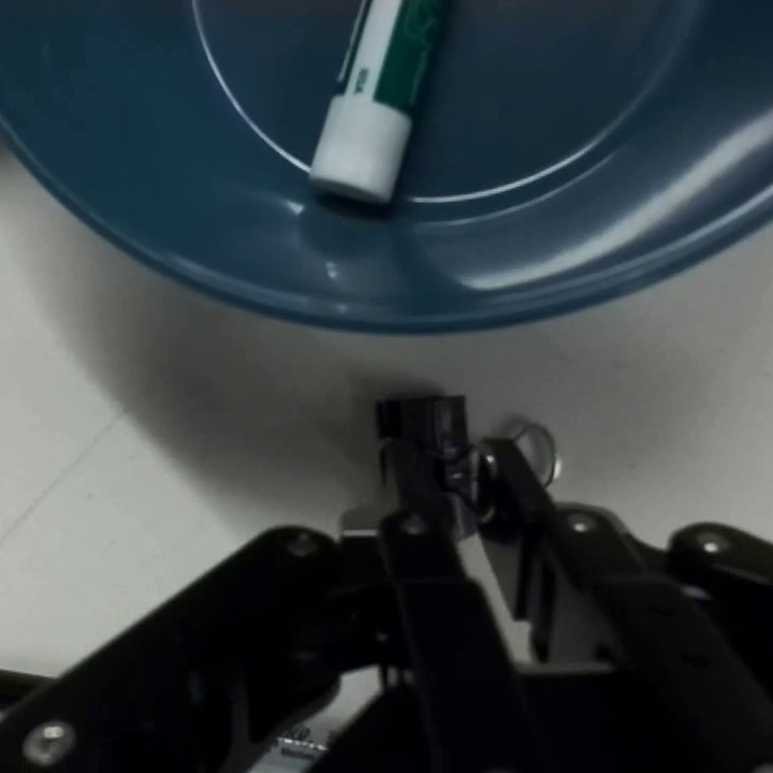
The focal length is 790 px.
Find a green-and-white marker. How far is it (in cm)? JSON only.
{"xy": [354, 151], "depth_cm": 16.5}
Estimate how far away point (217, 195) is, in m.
0.167
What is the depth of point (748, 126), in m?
0.135
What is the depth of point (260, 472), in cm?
19.4
